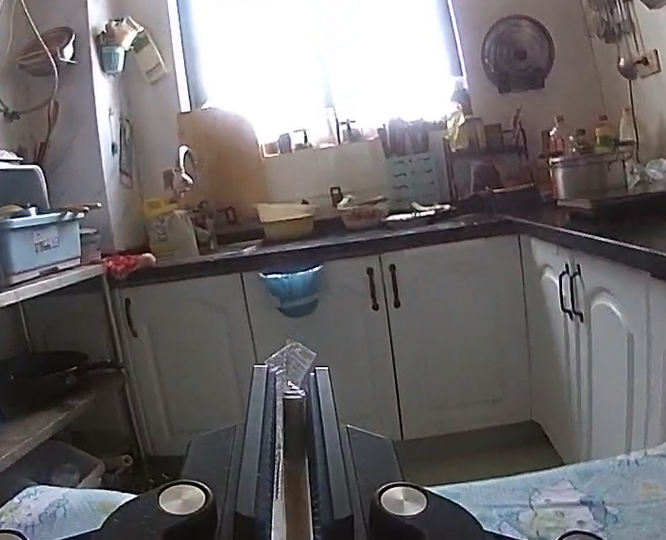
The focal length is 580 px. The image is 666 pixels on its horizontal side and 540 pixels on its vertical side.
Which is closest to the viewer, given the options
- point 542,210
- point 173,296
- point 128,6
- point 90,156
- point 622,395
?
point 622,395

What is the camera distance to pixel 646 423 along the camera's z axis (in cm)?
84.4

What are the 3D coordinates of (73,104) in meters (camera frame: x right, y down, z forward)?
(-0.945, -0.604, 1.909)

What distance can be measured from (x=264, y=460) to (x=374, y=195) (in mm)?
2105

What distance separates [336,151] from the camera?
2185 millimetres

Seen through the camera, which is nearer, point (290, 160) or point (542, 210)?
point (542, 210)

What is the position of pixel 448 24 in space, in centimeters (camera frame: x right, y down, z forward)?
(47.4, -97.5, 214.5)

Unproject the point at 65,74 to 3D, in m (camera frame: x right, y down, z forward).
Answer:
(-0.978, -0.720, 1.890)

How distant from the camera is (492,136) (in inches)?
80.39

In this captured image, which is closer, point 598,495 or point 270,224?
point 598,495

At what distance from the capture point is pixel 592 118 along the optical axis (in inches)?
79.48

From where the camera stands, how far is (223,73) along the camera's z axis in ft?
7.477

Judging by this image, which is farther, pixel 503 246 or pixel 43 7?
pixel 43 7

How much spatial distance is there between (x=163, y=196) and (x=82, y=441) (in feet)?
3.346

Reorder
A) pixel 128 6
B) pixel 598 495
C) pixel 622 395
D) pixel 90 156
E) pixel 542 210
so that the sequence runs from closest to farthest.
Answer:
pixel 598 495
pixel 622 395
pixel 542 210
pixel 90 156
pixel 128 6

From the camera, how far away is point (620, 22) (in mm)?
1697

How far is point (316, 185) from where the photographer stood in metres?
2.194

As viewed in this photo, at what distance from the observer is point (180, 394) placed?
1.760 meters

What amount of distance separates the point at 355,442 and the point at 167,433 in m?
1.841

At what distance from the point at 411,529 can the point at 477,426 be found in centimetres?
175.7

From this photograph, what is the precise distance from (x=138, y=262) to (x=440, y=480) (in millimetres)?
1105

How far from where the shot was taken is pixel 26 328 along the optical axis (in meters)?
1.761

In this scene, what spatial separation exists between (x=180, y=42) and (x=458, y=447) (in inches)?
74.57
